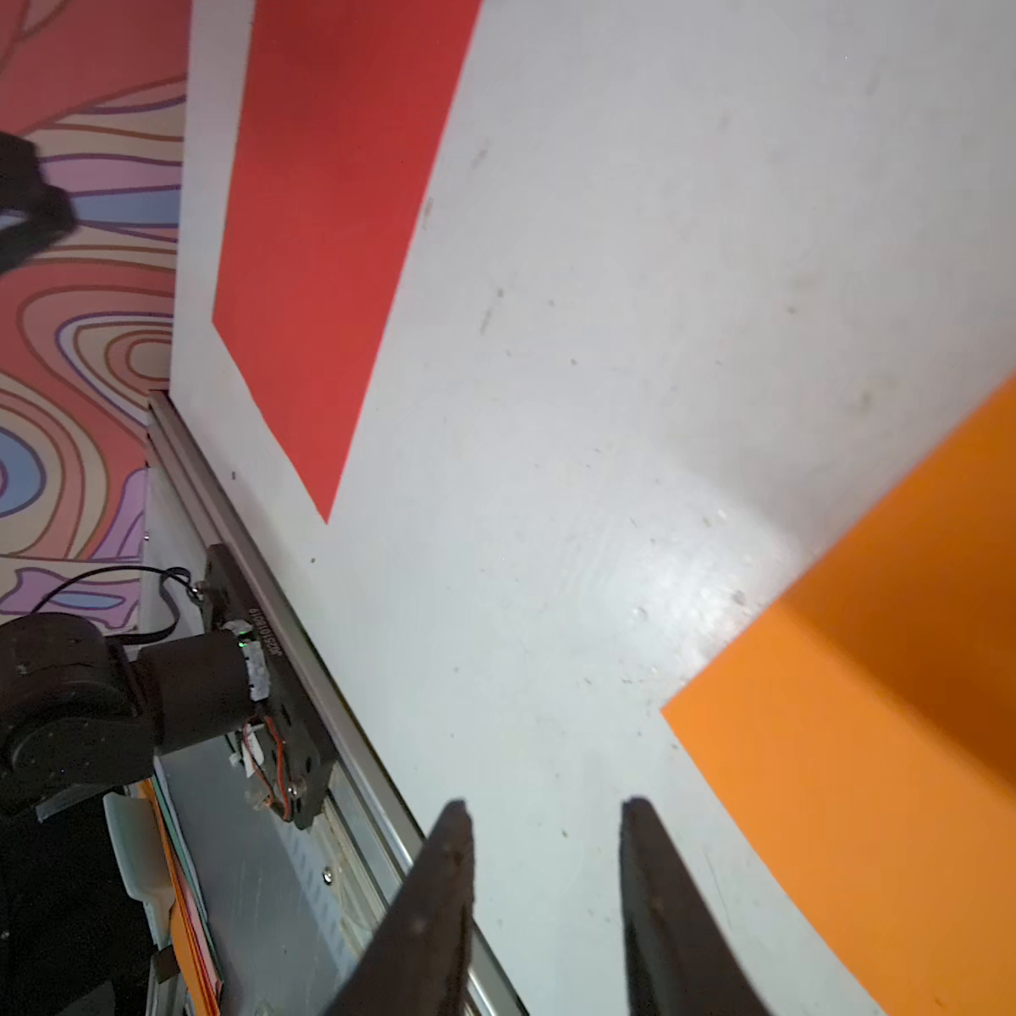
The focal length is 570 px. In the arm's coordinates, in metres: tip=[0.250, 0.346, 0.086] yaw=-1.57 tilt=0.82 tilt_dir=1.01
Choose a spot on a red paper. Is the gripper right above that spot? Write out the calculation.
Red paper: pixel (354, 65)
Going straight down, the gripper lands at: (749, 702)
Gap right in the picture ≈ -0.192 m
Gap up in the picture ≈ 0.226 m
Picture right, in the arm's axes = (cos(yaw), sin(yaw)) = (cos(-1.57), sin(-1.57)) = (0.001, -1.000)
Picture up, in the arm's axes = (-sin(yaw), cos(yaw)) = (1.000, 0.001)
Move = gap right · picture right + gap up · picture up = -0.192 · (0.001, -1.000) + 0.226 · (1.000, 0.001) = (0.226, 0.192) m
New position = tip + move = (0.250, 0.346) + (0.226, 0.192) = (0.476, 0.538) m
Distance to move = √(0.226² + 0.192²) = 0.297 m
Lined up (within 0.02 m)? 0.297 ≥ 0.02, so no
